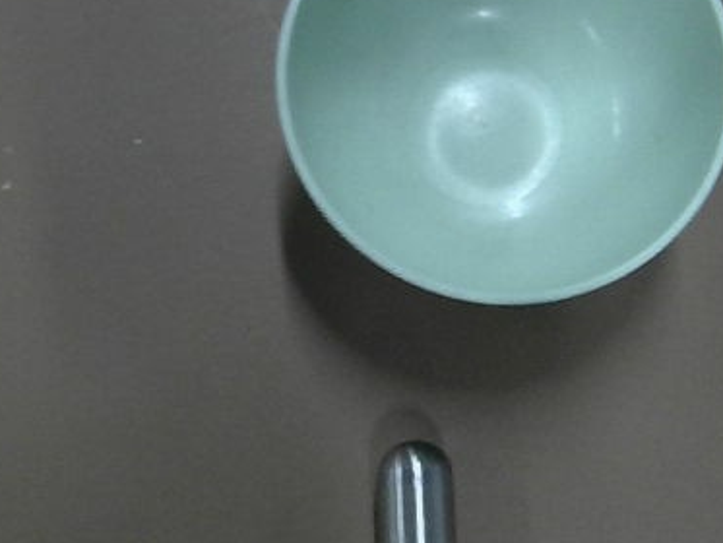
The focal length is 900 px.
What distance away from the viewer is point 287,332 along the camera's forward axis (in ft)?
0.994

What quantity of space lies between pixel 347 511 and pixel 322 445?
0.023 meters

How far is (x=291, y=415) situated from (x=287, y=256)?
5.4 centimetres

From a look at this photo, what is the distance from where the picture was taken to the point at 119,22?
1.051ft

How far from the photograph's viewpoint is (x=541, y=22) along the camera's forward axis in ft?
0.995

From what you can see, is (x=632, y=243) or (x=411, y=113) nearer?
(x=632, y=243)

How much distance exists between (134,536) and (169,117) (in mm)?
141

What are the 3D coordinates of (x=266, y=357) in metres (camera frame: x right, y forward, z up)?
(-0.032, 0.302, -0.029)

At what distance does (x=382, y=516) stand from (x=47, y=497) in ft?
0.361

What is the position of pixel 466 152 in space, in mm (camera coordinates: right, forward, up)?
(36, 304, 41)

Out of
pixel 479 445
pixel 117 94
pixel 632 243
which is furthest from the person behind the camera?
pixel 117 94

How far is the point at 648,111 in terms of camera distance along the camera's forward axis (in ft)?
0.929

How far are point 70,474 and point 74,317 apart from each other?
0.169ft

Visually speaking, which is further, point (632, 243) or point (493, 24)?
point (493, 24)

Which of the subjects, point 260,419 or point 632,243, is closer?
point 632,243

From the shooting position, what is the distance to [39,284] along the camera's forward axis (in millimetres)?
307

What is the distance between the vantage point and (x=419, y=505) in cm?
27.5

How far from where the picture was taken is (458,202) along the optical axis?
11.83 inches

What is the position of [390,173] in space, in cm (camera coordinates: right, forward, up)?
(1.0, 29.9, 3.3)

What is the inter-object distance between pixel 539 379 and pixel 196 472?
0.386 feet

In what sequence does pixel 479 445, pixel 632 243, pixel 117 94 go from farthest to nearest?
1. pixel 117 94
2. pixel 479 445
3. pixel 632 243

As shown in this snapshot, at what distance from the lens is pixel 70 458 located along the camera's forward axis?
0.298 meters

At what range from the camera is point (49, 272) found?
1.010ft
